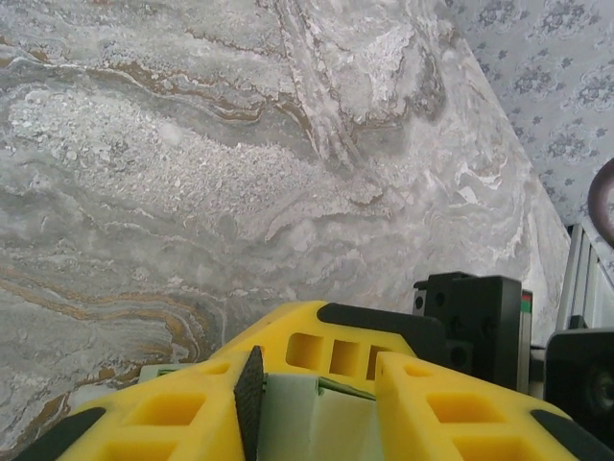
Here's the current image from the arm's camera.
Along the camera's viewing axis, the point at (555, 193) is 60.6 cm out.
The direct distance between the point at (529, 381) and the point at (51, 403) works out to 16.7 cm.
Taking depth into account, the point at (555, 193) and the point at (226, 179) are 59.9 cm apart.
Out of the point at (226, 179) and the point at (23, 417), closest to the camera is the point at (23, 417).
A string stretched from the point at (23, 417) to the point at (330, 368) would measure 10.6 cm.
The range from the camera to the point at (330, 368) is 11.4 cm.
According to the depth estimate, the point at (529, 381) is 12.8 cm from the camera.
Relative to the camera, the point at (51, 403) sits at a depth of 13.2 cm.
